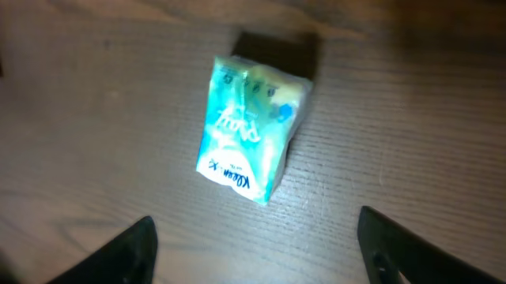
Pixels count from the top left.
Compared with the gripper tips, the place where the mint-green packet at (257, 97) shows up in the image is higher.
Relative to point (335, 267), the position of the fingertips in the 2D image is higher.
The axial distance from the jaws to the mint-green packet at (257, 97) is 2in.
